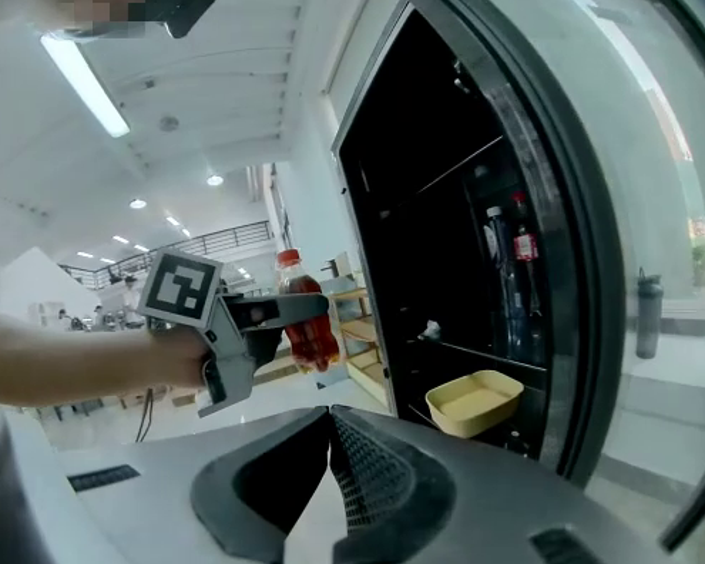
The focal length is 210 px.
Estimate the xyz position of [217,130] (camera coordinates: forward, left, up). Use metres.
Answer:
(2.043, 1.598, 1.917)

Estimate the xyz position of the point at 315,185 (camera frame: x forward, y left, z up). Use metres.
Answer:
(2.150, 0.374, 1.022)

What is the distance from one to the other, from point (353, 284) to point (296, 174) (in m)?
1.878

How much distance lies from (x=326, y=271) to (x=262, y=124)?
84.98 inches

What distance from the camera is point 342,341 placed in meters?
1.640

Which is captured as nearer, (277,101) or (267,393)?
(267,393)

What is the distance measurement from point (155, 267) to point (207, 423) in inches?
70.40

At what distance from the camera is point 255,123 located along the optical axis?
2220mm

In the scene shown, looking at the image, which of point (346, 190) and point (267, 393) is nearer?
point (346, 190)

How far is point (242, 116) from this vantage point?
2.015 metres

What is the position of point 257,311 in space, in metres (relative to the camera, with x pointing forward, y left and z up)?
(0.209, 0.100, -0.030)

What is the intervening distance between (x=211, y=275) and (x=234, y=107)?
281.8 cm

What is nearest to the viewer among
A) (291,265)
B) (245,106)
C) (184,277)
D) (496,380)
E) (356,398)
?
(184,277)

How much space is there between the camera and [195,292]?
170 millimetres

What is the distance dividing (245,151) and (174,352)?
3285 mm

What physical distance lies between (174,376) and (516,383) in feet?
1.720

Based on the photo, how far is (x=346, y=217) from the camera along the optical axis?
5.738 ft

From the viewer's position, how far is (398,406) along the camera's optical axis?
1.387 feet

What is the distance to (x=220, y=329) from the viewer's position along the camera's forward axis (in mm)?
182

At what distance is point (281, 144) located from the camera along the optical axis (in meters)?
2.703

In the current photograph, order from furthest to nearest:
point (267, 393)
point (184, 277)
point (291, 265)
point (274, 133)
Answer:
1. point (274, 133)
2. point (267, 393)
3. point (291, 265)
4. point (184, 277)

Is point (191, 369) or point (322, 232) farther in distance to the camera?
point (322, 232)

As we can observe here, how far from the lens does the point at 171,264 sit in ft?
0.534
